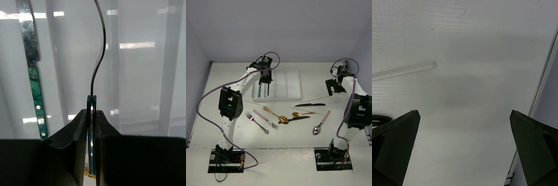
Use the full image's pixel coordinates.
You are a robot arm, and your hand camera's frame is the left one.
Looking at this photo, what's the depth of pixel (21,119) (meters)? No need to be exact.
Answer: 0.23 meters
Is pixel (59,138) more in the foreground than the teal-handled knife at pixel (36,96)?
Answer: yes
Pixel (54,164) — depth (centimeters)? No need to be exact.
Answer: 5 centimeters
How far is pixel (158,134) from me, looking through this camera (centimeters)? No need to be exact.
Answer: 27 centimeters
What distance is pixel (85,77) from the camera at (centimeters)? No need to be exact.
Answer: 22 centimeters
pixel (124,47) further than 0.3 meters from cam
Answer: no
